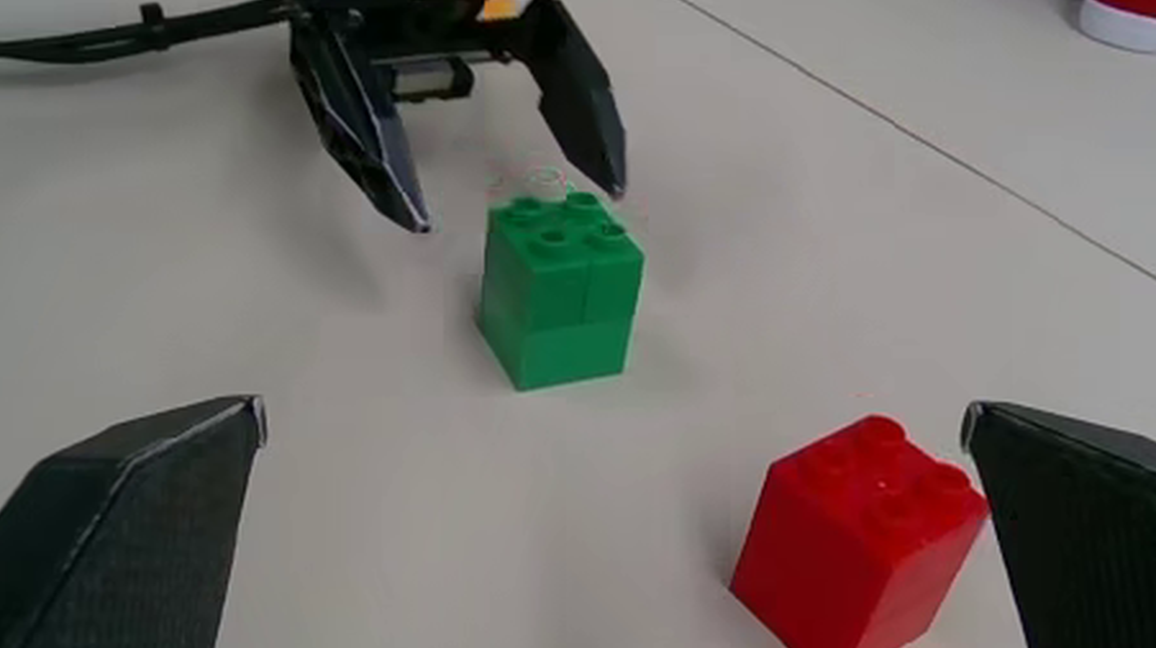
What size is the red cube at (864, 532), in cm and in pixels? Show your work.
Physical size ≈ 4.7 cm
Endpoints: (768, 629), (938, 459)
Size in the image = √((938 - 768)² + (629 - 459)²) = 240 px
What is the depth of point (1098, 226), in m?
0.372
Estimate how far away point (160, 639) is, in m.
0.075
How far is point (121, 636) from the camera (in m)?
0.068
